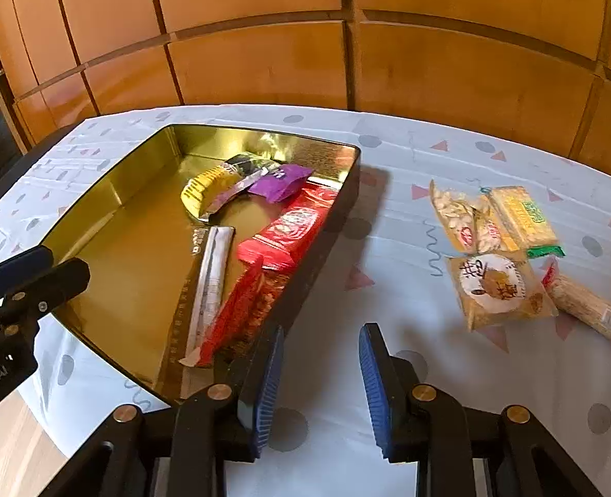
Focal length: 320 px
The estimated depth of point (545,265) from the camera is 0.251 metres.
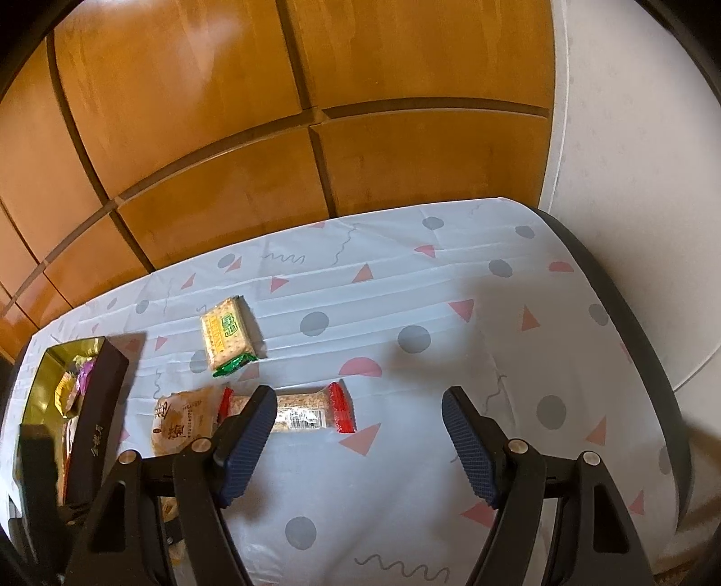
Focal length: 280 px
The estimated depth of point (328,473) from the camera is 0.190 metres.
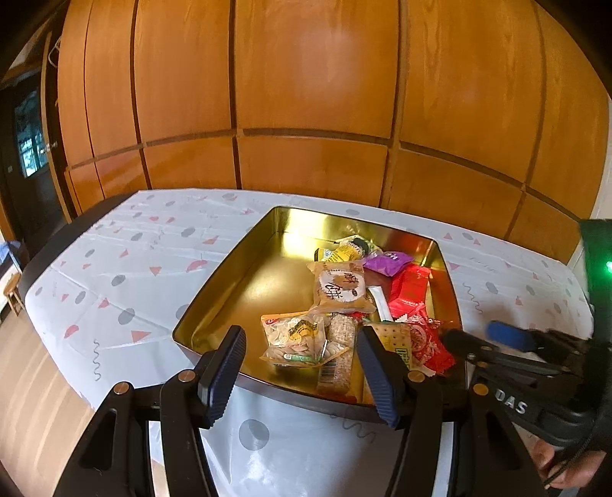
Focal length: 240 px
The estimated depth of point (364,234) from the camera is 0.377 metres.
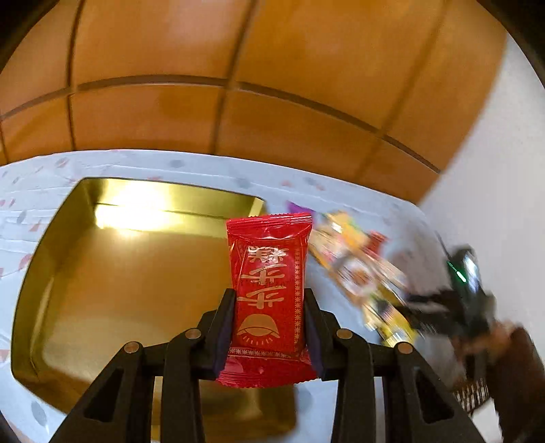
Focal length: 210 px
The estimated depth of point (240,251) from the camera is 0.116 metres.
